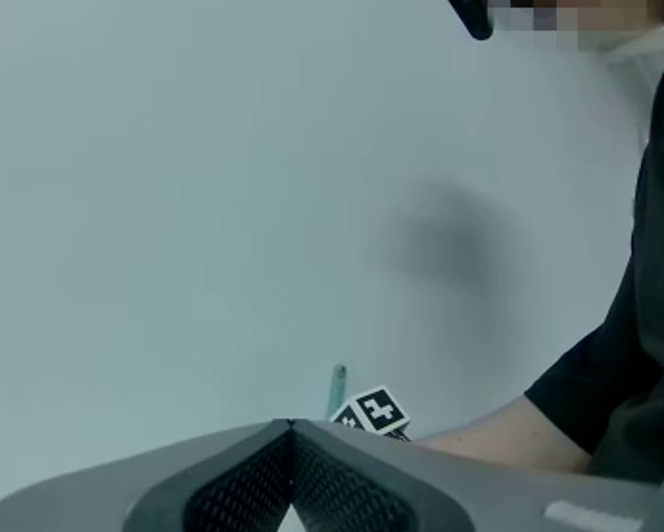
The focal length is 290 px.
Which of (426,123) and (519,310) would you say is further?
(519,310)

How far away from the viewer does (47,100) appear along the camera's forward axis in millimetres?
295

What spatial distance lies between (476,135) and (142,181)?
0.681m

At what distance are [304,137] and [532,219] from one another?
2.061 ft

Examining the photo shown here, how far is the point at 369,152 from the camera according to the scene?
50.9cm

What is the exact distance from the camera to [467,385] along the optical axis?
633 millimetres

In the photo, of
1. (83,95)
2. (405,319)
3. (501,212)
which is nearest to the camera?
(83,95)

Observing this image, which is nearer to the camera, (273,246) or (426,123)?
(273,246)

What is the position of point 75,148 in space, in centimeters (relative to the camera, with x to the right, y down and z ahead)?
(-38.2, -18.8, 32.3)

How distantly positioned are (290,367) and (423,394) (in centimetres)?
30.6

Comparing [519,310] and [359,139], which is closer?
[359,139]

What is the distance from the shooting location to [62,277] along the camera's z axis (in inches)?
12.74

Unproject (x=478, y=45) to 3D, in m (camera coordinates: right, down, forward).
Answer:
(0.397, -0.570, 0.630)

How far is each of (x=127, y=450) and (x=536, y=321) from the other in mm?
998

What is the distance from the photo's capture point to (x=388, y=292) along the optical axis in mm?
533

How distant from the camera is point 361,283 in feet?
1.676

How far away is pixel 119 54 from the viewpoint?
0.338 m

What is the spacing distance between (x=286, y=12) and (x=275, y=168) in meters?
0.318

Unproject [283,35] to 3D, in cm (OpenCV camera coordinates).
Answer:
(-7.4, -41.6, 44.1)

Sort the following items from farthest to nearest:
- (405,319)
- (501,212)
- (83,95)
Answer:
1. (501,212)
2. (405,319)
3. (83,95)

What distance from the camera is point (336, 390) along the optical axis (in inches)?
19.33

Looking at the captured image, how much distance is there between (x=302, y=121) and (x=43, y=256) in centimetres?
47.1

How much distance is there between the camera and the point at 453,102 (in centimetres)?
58.8
